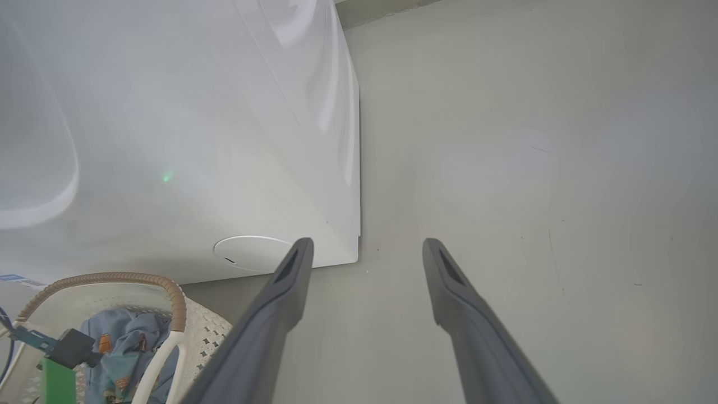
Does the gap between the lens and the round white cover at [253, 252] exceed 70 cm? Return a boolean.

false

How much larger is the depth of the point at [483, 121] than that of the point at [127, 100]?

roughly 28.7 cm

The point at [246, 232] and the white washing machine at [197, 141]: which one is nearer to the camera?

the white washing machine at [197, 141]

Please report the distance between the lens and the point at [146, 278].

roughly 27.9 cm

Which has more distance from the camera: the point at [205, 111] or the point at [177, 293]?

the point at [177, 293]

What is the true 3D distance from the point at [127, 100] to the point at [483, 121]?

roughly 44.0 cm

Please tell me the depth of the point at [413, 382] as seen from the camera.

roughly 26.2 cm

